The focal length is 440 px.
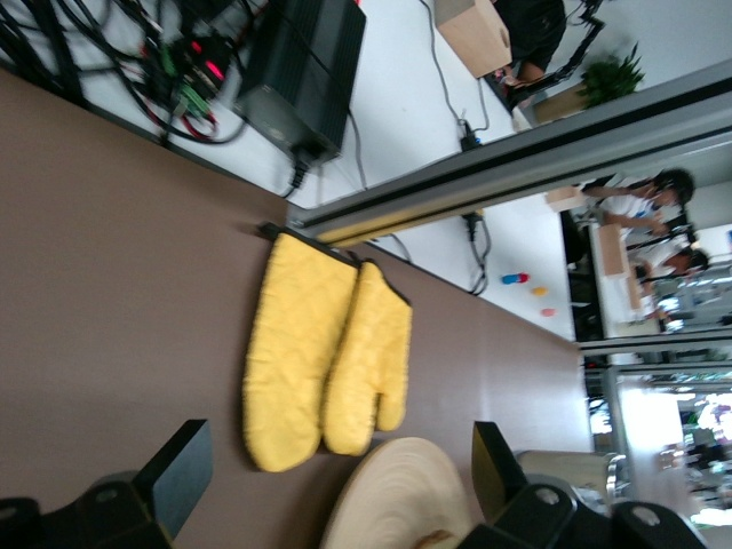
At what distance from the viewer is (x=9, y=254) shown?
11.16 inches

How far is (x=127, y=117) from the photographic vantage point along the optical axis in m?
0.371

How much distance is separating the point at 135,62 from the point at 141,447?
0.318 metres

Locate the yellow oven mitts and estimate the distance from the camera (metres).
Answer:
[326,350], 0.480 metres

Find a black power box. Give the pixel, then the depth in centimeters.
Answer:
(301, 71), 47.3 centimeters

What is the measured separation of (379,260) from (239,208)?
234 mm

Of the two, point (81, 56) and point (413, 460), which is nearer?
point (81, 56)

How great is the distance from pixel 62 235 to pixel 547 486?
1.112ft

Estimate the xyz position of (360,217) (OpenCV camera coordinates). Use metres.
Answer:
(-0.009, -0.061, 0.442)

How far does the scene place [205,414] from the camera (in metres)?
0.371

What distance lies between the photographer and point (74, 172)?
32.3 centimetres

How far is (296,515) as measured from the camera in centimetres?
42.7

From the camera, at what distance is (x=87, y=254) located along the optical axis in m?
0.320

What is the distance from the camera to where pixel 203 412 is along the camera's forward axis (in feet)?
1.215

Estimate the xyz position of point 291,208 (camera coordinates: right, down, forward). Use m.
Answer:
(-0.086, -0.077, 0.484)

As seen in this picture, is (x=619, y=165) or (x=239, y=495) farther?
(x=239, y=495)

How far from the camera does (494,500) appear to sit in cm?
12.1

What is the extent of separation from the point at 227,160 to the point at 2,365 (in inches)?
10.33

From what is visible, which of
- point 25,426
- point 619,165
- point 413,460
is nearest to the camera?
point 25,426
